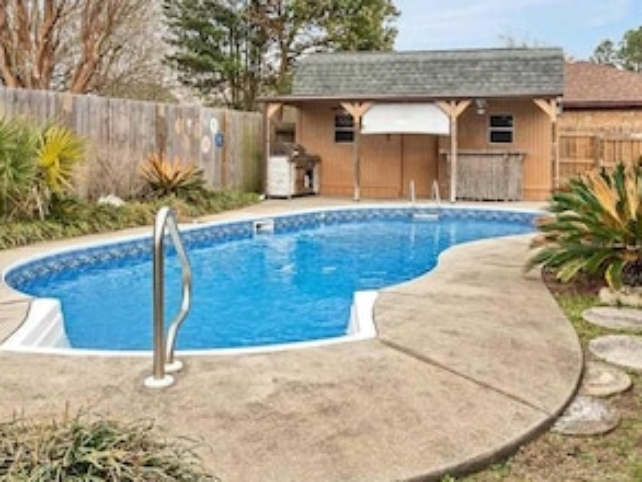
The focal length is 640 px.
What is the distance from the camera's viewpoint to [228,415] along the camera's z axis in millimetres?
2906

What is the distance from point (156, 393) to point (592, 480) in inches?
76.4

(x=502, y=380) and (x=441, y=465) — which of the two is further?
(x=502, y=380)

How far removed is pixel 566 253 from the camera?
5.36 metres

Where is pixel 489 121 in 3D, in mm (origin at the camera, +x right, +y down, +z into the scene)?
(4017, -2846, 14576)

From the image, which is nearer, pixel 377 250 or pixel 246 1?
pixel 377 250

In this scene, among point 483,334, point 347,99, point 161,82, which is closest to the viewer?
point 483,334

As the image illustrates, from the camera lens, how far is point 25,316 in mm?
4580

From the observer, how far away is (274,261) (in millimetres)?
8612

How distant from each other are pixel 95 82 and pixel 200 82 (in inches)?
266

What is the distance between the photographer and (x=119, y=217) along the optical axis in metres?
9.40

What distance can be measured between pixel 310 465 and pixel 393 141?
44.4ft

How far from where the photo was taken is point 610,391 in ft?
10.7

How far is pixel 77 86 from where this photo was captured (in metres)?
14.6

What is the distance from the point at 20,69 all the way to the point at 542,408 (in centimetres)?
1397

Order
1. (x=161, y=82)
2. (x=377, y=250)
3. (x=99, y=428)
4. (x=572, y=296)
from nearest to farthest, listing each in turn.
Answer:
(x=99, y=428), (x=572, y=296), (x=377, y=250), (x=161, y=82)

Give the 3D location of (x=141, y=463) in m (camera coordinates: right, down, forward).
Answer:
(-0.57, 0.70, 2.22)

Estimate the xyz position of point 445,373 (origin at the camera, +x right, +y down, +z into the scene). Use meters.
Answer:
(0.65, 0.67, 3.35)

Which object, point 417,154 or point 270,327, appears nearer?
point 270,327

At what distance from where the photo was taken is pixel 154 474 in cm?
217

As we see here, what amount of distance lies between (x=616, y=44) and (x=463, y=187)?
28.0 metres

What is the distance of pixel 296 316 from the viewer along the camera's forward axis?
20.1 feet

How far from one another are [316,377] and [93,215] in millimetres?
6678
